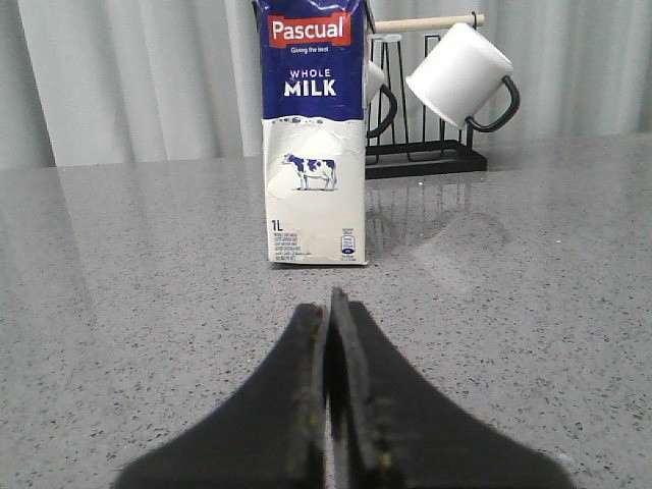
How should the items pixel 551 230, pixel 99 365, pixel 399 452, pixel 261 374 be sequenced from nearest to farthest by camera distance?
pixel 399 452
pixel 261 374
pixel 99 365
pixel 551 230

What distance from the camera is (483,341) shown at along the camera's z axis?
0.920ft

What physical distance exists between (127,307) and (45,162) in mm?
570

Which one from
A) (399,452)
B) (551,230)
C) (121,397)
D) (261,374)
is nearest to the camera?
(399,452)

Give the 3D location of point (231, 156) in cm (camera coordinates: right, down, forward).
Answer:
(-15.2, -10.5, 79.7)

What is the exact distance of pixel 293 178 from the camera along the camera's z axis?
1.174ft

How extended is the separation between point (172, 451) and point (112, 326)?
0.956 ft

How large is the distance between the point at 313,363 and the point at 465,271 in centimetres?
29.4

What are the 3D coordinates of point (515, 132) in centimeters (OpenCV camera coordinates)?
(29.7, -14.0, 79.0)

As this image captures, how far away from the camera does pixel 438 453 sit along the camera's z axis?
0.06 m

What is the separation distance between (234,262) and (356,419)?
0.34 meters

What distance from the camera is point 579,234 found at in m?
0.41

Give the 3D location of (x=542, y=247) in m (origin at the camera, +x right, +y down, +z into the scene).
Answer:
(0.170, 0.020, 0.395)

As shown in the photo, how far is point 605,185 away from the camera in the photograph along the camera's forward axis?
1.731 ft

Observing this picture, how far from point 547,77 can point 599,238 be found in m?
0.44

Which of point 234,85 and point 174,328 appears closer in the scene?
point 174,328

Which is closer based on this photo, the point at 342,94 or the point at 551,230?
the point at 342,94

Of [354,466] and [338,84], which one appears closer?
[354,466]

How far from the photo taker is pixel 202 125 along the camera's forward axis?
30.47 inches

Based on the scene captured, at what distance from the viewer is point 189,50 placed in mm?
736

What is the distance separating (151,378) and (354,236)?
16.8 cm

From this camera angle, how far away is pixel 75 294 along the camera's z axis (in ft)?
1.21

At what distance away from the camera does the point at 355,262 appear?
0.38 m
